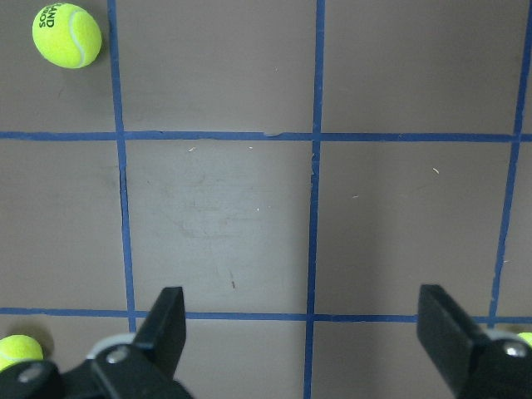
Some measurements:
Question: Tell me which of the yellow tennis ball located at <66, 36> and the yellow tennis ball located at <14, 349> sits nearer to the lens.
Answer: the yellow tennis ball located at <66, 36>

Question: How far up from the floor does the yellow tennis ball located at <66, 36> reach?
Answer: about 6.3 centimeters

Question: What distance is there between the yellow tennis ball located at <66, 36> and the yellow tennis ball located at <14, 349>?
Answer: about 39.0 centimeters

